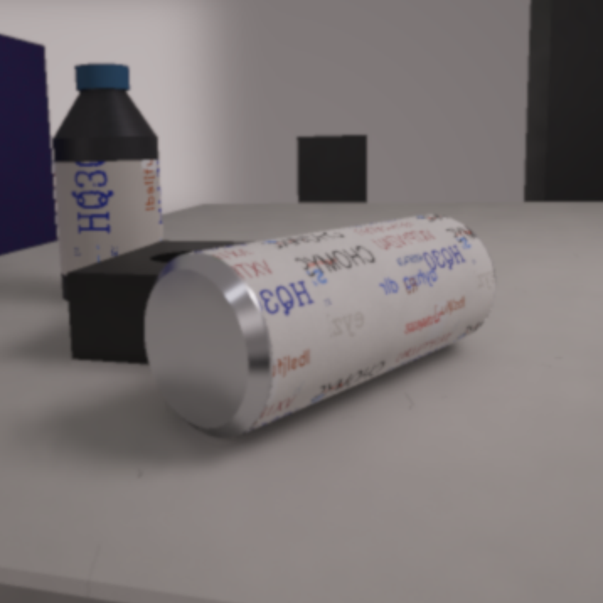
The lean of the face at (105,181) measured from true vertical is 0 deg.
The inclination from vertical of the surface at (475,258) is 28 deg.
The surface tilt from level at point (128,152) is 90 deg.
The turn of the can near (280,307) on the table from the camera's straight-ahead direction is 41 deg.
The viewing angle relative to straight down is 77 deg.
